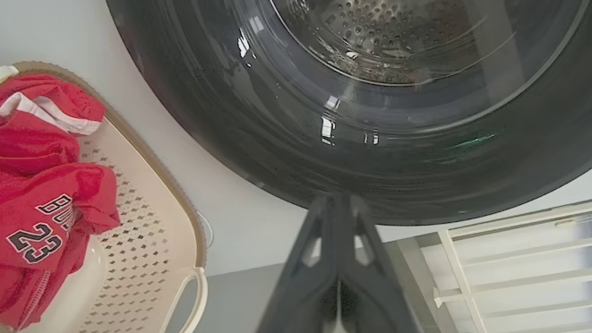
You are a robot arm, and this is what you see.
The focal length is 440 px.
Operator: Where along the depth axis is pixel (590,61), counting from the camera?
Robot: 348 millimetres
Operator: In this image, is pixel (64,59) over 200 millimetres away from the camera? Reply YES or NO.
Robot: YES
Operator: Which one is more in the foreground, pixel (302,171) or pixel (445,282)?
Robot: pixel (302,171)
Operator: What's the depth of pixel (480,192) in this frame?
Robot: 429 millimetres
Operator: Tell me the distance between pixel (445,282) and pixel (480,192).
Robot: 1677 millimetres
